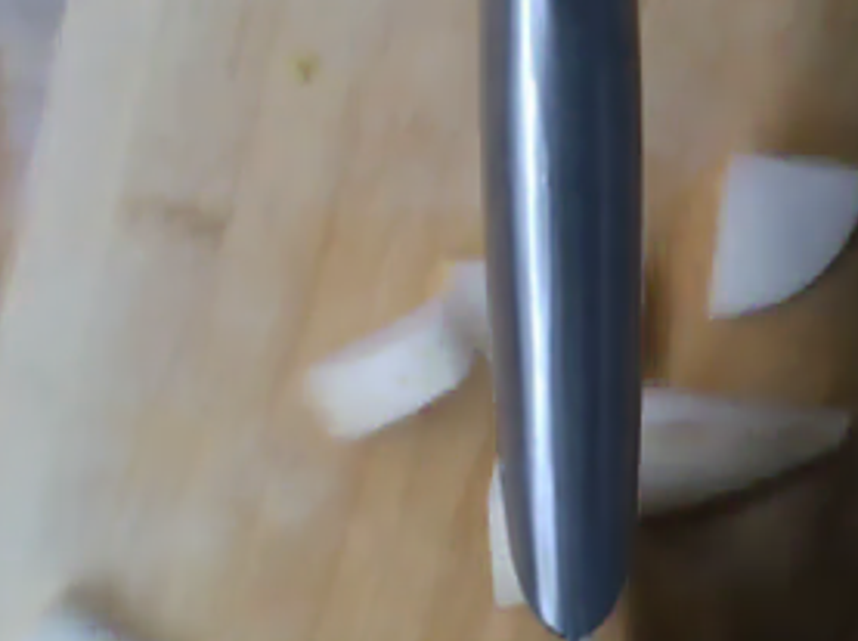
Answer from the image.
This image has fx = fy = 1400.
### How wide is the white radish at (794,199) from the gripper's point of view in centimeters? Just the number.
2.4

